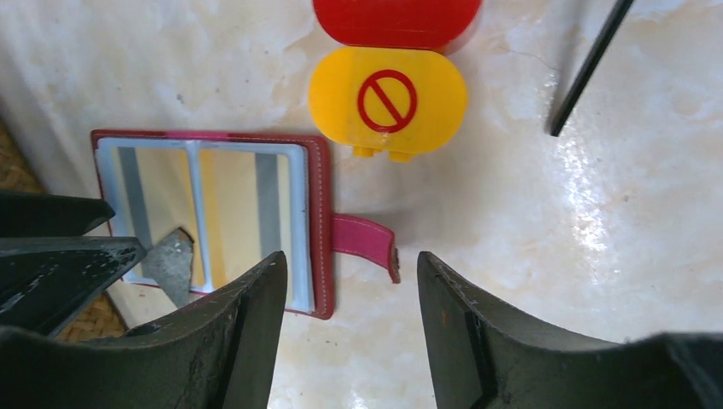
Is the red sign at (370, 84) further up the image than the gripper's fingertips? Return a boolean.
True
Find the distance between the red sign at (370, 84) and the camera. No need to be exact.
Approximately 0.14 m
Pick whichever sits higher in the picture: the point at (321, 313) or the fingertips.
The fingertips
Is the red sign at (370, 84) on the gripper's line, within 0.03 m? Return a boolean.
False
